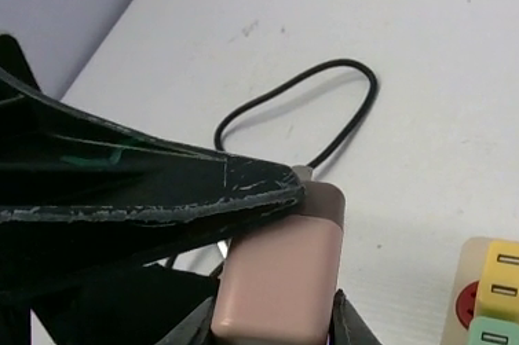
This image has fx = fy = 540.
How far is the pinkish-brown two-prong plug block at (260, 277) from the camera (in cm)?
12.3
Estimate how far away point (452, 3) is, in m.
0.51
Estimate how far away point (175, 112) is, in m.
0.59
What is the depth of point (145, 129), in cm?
59.9
